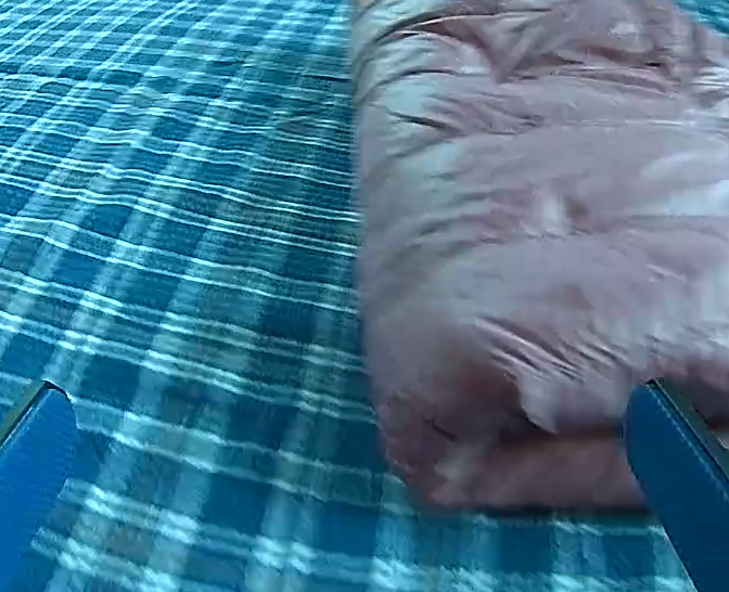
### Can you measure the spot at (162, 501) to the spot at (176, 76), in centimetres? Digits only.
31.7

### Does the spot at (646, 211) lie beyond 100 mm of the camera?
Yes.

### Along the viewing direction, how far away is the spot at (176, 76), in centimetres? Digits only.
43.4

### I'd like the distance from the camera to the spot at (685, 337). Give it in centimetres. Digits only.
18.6

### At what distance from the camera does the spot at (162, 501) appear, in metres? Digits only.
0.220

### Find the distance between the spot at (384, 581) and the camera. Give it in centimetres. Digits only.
20.8

